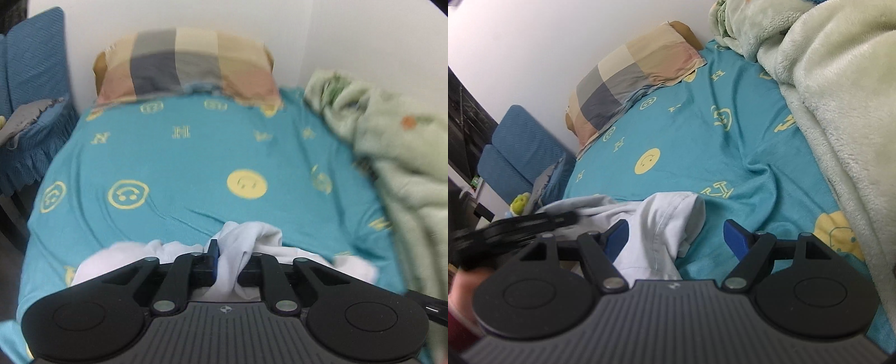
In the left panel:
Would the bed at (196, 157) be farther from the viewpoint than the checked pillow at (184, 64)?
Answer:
Nope.
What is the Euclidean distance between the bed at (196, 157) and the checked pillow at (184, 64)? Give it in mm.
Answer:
524 millimeters.
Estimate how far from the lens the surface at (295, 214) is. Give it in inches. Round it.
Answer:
15 inches.
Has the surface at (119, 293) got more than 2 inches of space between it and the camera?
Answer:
Yep.
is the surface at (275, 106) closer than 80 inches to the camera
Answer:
Yep.
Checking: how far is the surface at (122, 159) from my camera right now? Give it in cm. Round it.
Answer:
43 centimeters.
